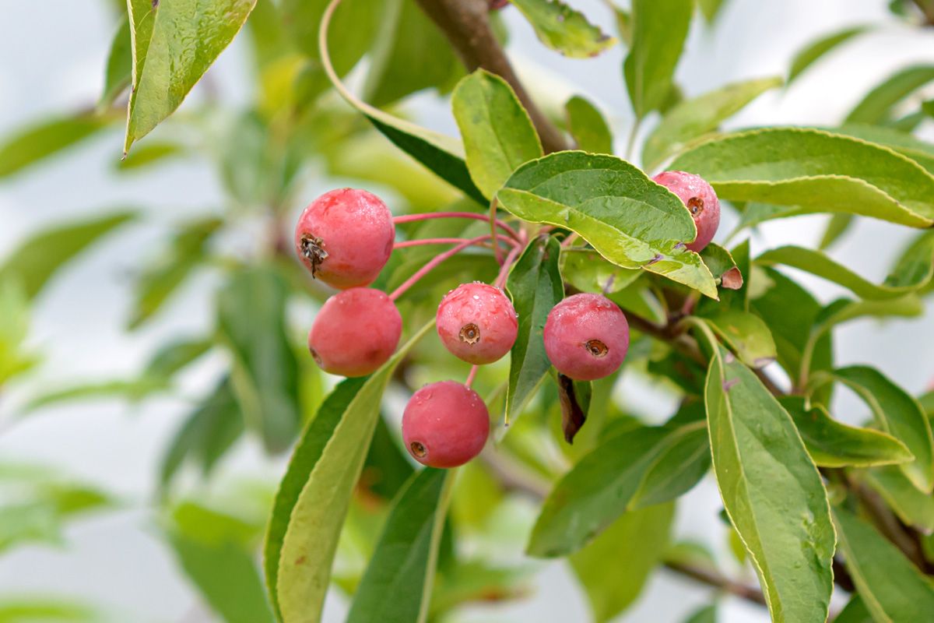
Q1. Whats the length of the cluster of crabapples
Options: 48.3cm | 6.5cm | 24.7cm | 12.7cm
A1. 6.5cm

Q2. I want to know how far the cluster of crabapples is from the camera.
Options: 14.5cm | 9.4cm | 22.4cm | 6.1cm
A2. 22.4cm

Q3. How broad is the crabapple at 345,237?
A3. 1.6cm.

